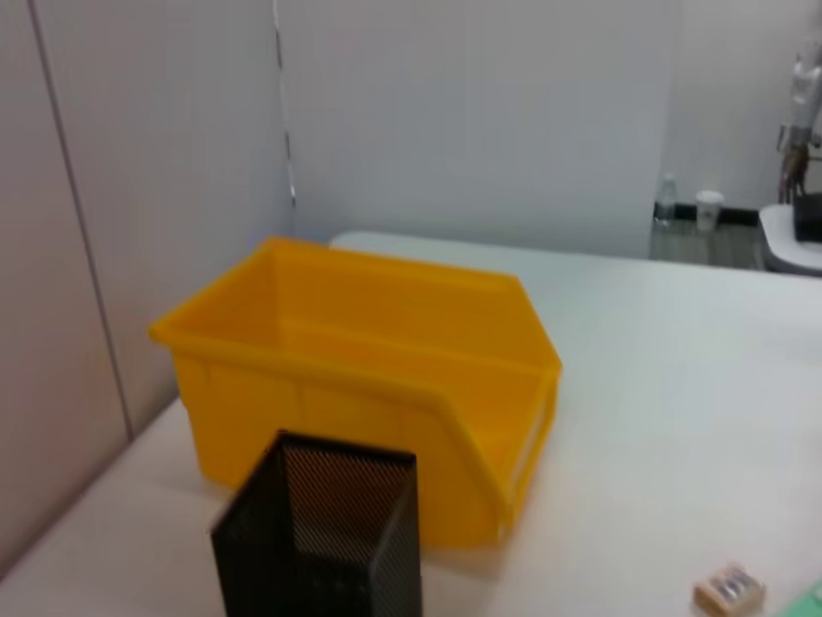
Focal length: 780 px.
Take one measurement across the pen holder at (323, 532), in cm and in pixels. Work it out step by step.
Actual span ~ 9.4 cm
Opposite edges: (215, 525), (418, 525)
Span in pixels = 418 - 215 = 203 px
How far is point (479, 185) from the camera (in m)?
0.85
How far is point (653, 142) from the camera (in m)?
0.79
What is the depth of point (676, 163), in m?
2.68
